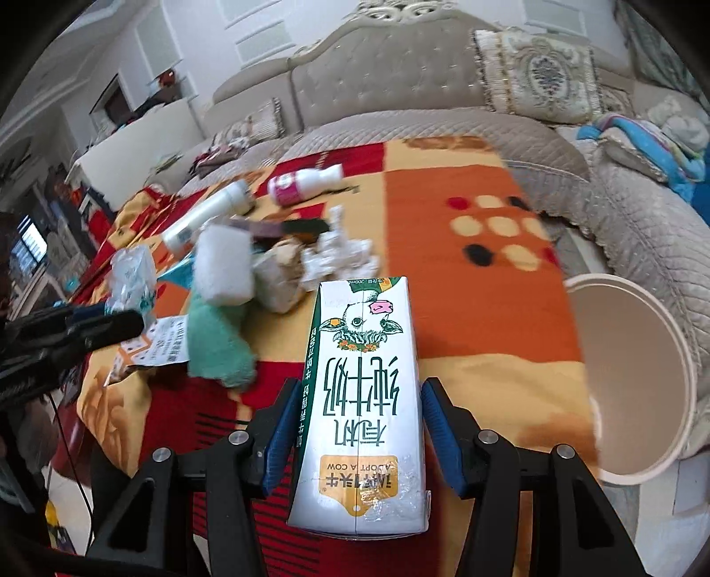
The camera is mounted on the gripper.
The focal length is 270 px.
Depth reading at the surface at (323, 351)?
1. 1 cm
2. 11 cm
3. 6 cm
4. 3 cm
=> 2
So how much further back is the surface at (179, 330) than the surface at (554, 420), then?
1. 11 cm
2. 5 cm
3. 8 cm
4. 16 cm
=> 1
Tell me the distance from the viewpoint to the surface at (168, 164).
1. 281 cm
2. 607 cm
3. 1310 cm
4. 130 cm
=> 4
